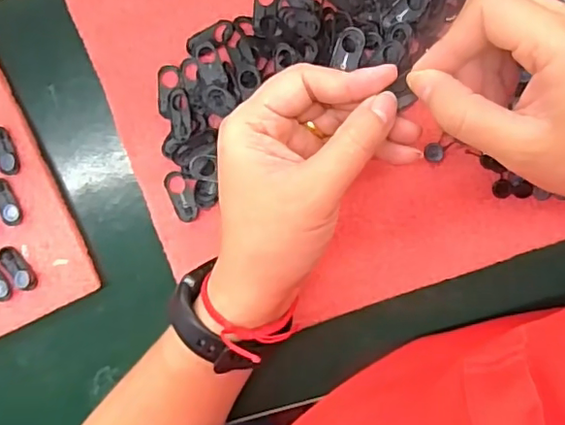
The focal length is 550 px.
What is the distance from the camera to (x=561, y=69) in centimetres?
19.6

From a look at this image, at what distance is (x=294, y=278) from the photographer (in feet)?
0.84

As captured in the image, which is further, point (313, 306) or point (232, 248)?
point (313, 306)

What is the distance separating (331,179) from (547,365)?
0.12 metres

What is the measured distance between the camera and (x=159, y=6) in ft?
1.08

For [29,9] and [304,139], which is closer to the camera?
[304,139]

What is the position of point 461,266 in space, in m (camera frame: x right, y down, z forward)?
(0.103, 0.029, 0.312)

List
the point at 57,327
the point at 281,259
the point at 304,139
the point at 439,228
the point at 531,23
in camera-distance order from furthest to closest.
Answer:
the point at 57,327
the point at 439,228
the point at 304,139
the point at 281,259
the point at 531,23

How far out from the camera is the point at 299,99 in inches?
9.83

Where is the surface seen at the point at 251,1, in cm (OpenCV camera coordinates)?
(-1.8, -12.4, 31.3)

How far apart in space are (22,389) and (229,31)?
10.76 inches

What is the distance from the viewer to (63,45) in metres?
0.36

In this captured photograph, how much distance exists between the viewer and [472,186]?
0.30 meters

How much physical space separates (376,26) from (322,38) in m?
0.03

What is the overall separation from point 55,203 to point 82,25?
0.369 ft

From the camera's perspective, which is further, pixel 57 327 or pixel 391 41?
pixel 57 327

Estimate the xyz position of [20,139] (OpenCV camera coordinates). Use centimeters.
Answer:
(-16.3, -4.9, 36.8)

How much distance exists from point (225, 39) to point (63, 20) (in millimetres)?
110

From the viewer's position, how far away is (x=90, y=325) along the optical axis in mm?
388

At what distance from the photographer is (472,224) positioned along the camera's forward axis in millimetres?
308

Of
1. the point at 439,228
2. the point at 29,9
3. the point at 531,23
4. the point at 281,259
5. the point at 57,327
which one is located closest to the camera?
the point at 531,23

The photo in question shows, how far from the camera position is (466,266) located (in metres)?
0.31

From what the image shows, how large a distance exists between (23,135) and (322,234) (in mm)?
226
